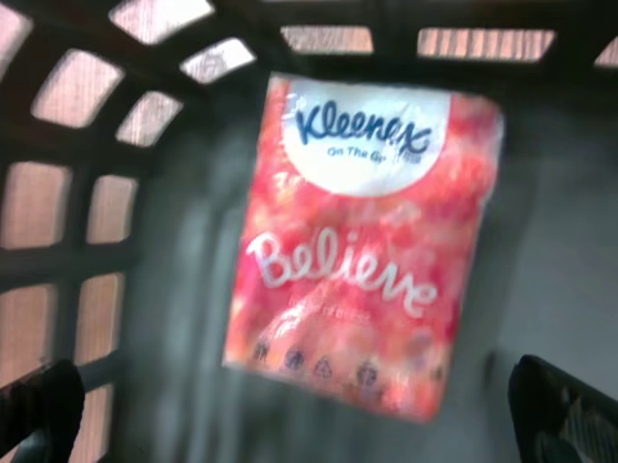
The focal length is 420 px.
end effector lateral offset to the packet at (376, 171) - right: 19 millimeters
Fingers up or down in cam image for the packet - up
TCP approach offset of the packet - 24 millimeters
